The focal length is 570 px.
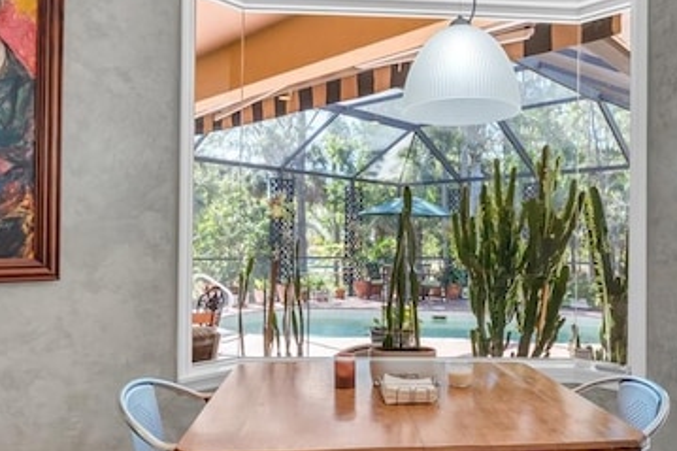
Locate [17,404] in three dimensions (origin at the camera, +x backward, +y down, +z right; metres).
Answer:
(-2.14, 0.65, -1.14)

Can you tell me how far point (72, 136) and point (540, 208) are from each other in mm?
2158

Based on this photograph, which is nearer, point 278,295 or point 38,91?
point 38,91

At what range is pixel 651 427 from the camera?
164 centimetres

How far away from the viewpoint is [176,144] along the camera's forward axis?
2602 mm

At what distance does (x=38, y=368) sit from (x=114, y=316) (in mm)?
320

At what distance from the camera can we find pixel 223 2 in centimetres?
285

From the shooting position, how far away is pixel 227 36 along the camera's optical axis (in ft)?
9.51

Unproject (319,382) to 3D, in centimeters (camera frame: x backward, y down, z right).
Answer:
(-208, 57, -6)

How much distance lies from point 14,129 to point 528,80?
7.86 feet

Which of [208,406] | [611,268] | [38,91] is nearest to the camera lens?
[208,406]

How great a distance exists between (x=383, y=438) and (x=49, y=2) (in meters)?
1.97

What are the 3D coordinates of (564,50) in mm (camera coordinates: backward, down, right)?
(-2943, -920, 1199)

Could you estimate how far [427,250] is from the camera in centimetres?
304

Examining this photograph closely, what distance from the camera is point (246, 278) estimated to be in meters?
2.91

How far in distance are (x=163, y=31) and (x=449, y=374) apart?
6.15ft

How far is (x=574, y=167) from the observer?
115 inches

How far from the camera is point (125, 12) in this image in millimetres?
2450

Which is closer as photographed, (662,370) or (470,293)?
(662,370)

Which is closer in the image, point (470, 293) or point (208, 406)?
point (208, 406)

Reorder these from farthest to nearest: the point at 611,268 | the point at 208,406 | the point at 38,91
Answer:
the point at 611,268 → the point at 38,91 → the point at 208,406

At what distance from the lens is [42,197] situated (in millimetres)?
2202

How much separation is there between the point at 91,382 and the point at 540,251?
2.14 metres
